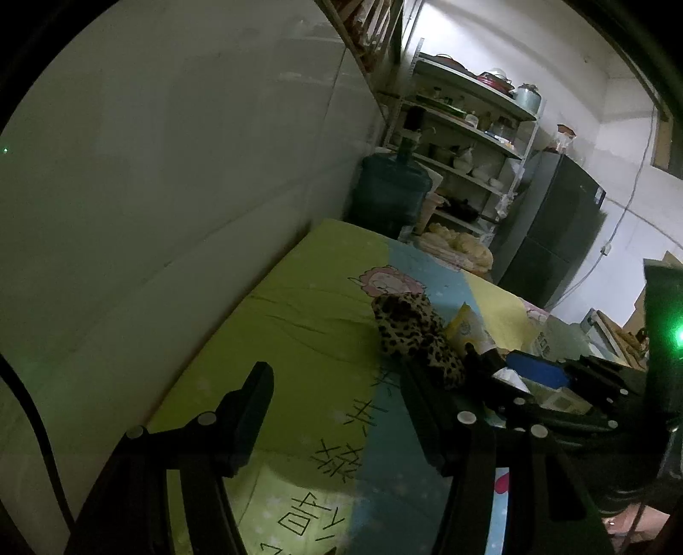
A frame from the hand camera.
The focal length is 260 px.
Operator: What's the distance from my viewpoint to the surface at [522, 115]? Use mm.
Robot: The depth is 1251mm.
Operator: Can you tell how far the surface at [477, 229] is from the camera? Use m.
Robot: Roughly 1.777m from the viewpoint.
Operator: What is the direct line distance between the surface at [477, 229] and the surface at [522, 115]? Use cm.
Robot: Around 106.1cm, point to point.
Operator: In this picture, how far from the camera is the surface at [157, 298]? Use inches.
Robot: It's 4.3in away.
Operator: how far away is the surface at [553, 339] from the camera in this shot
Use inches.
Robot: Its depth is about 7.5in.
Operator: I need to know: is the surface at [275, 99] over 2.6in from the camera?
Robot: yes
